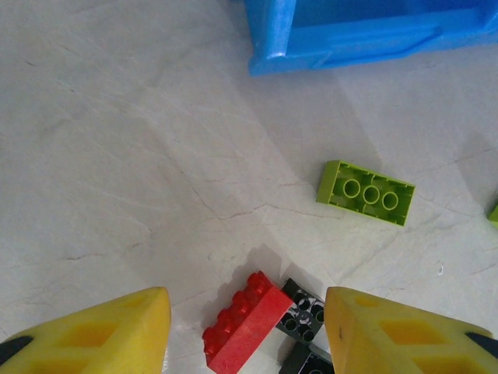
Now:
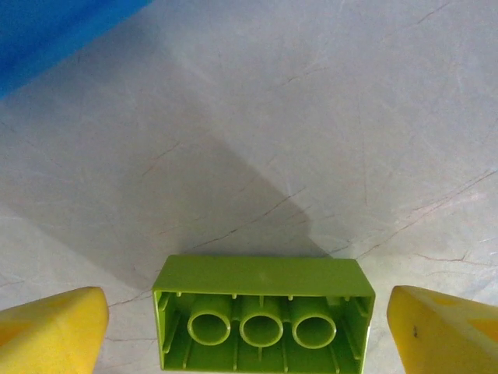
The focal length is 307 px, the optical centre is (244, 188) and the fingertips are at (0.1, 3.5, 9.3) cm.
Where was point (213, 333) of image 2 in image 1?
[352, 192]
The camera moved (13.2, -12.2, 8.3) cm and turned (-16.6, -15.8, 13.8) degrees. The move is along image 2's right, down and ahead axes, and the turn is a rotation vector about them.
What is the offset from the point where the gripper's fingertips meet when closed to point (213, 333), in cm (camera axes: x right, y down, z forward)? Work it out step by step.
Match in image 1: (352, 192)
Lens distortion: small
Without the rotation = (352, 192) rotated by (16.6, 15.8, -13.8) degrees = (455, 50)
Parallax in y = 50 - 333 = -283 px
Pixels from centre = 50 - 188 = -138 px
Depth = (focal length * move down - pixels from centre * move ahead) / parallax = (307 * (-12.2) - (-138) * 8.3) / (-283) = (-3745.4 - (-1145.4)) / (-283) = -2600 / (-283) = 9.2 cm
Right of the camera = (x - centre x) * depth / focal length = (213 - 244) * 9.2 / 307 = -0.9 cm
Down from the camera = (y - centre y) * depth / focal length = (333 - 188) * 9.2 / 307 = 4.3 cm
Offset = (right, down, depth) - fingertips = (-0.9, 4.3, 9.2) - (0.1, 3.5, 9.3) = (-1.0, 0.8, -0.1) cm
Would closing now pinch that exact spot? yes
